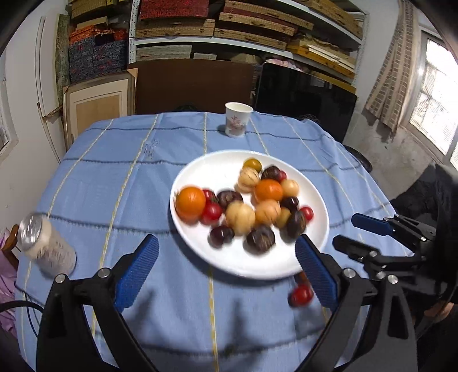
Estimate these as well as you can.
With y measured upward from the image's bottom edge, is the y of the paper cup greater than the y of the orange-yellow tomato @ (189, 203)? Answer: yes
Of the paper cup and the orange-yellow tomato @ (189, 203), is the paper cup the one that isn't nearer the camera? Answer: yes
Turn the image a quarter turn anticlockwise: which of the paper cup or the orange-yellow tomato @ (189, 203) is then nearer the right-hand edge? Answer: the orange-yellow tomato
